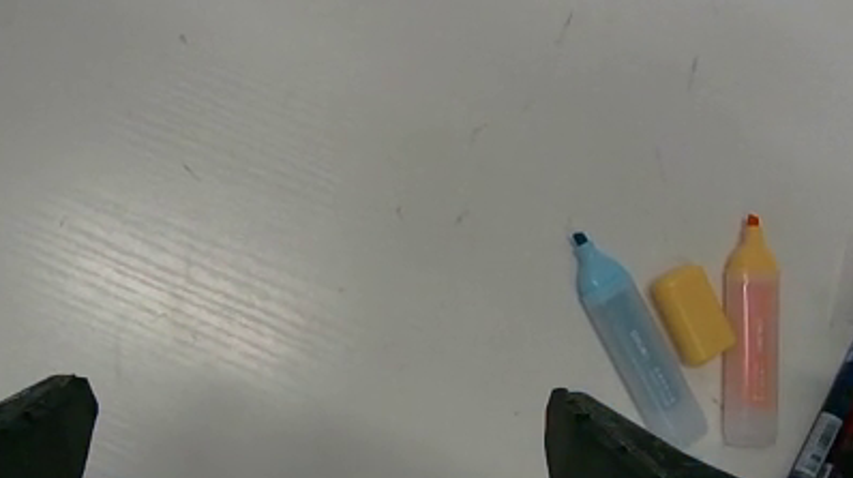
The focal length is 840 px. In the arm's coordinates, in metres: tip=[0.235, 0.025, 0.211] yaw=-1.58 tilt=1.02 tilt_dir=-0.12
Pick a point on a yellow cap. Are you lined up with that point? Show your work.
Yellow cap: at (686, 305)
Where the gripper would land if lowered vertically: (252, 408)
Gap right in the image ≈ 0.185 m
Gap up in the image ≈ 0.045 m
Image right, in the arm's axes = (cos(yaw), sin(yaw)) = (cos(-1.58), sin(-1.58)) = (-0.009, -1.000)
Image up, in the arm's axes = (-sin(yaw), cos(yaw)) = (1.000, -0.009)
Move = gap right × image right + gap up × image up = 0.185 × (-0.009, -1.000) + 0.045 × (1.000, -0.009) = (0.043, -0.185) m
Goal = tip + move = (0.235, 0.025) + (0.043, -0.185) = (0.278, -0.160) m
Distance to move = √(0.043² + (-0.185)²) = 0.190 m
Lined up (within 0.02 m)? 0.190 ≥ 0.02, so no
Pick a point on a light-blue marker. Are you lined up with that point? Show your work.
Light-blue marker: at (635, 344)
Where the gripper would land if lowered vertically: (252, 408)
Gap right in the image ≈ 0.162 m
Gap up in the image ≈ 0.028 m
Image right, in the arm's axes = (cos(yaw), sin(yaw)) = (cos(-1.58), sin(-1.58)) = (-0.009, -1.000)
Image up, in the arm's axes = (-sin(yaw), cos(yaw)) = (1.000, -0.009)
Move = gap right × image right + gap up × image up = 0.162 × (-0.009, -1.000) + 0.028 × (1.000, -0.009) = (0.027, -0.162) m
Goal = tip + move = (0.235, 0.025) + (0.027, -0.162) = (0.262, -0.137) m
Distance to move = √(0.027² + (-0.162)²) = 0.164 m
Lined up (within 0.02 m)? 0.164 ≥ 0.02, so no
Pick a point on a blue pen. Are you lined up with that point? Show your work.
Blue pen: at (811, 459)
Where the gripper would land if lowered vertically: (252, 408)
Gap right in the image ≈ 0.251 m
Gap up in the image ≈ -0.022 m
Image right, in the arm's axes = (cos(yaw), sin(yaw)) = (cos(-1.58), sin(-1.58)) = (-0.009, -1.000)
Image up, in the arm's axes = (-sin(yaw), cos(yaw)) = (1.000, -0.009)
Move = gap right × image right + gap up × image up = 0.251 × (-0.009, -1.000) + (-0.022) × (1.000, -0.009) = (-0.024, -0.251) m
Goal = tip + move = (0.235, 0.025) + (-0.024, -0.251) = (0.211, -0.226) m
Distance to move = √((-0.024)² + (-0.251)²) = 0.252 m
Lined up (within 0.02 m)? 0.252 ≥ 0.02, so no
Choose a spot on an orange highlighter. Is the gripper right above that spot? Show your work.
Orange highlighter: at (749, 273)
Where the gripper would land if lowered vertically: (252, 408)
Gap right in the image ≈ 0.217 m
Gap up in the image ≈ 0.061 m
Image right, in the arm's axes = (cos(yaw), sin(yaw)) = (cos(-1.58), sin(-1.58)) = (-0.009, -1.000)
Image up, in the arm's axes = (-sin(yaw), cos(yaw)) = (1.000, -0.009)
Move = gap right × image right + gap up × image up = 0.217 × (-0.009, -1.000) + 0.061 × (1.000, -0.009) = (0.059, -0.218) m
Goal = tip + move = (0.235, 0.025) + (0.059, -0.218) = (0.294, -0.193) m
Distance to move = √(0.059² + (-0.218)²) = 0.226 m
Lined up (within 0.02 m)? 0.226 ≥ 0.02, so no
